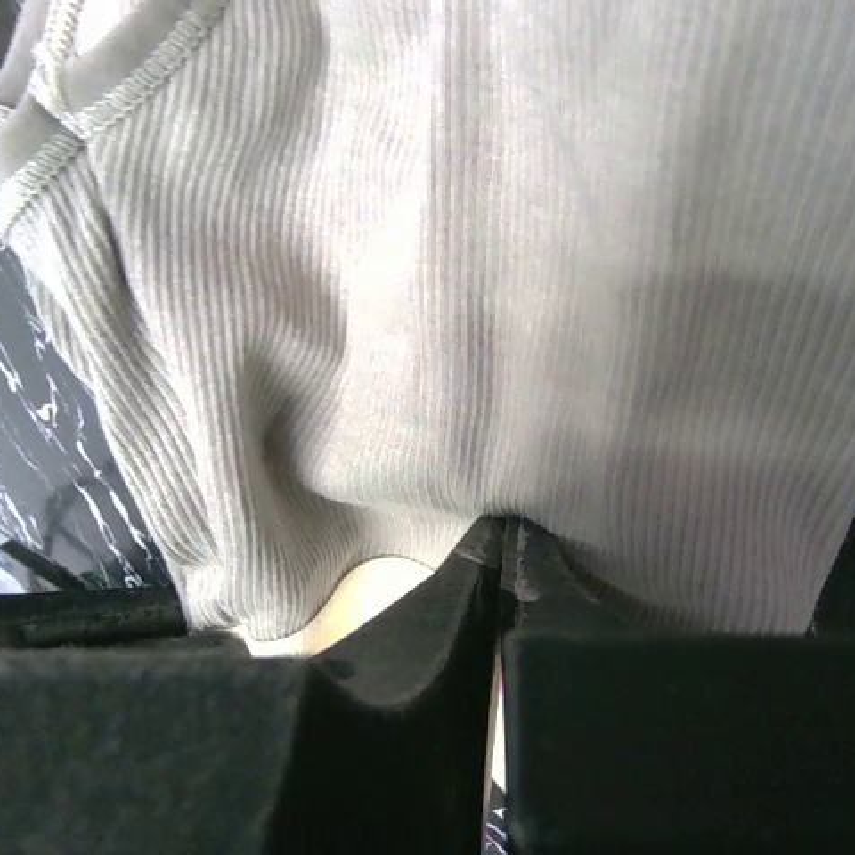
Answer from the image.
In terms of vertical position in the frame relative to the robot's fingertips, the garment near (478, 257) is further up.
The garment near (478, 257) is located 5.5 centimeters from the end effector's fingertips.
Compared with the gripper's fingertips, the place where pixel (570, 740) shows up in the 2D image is lower.
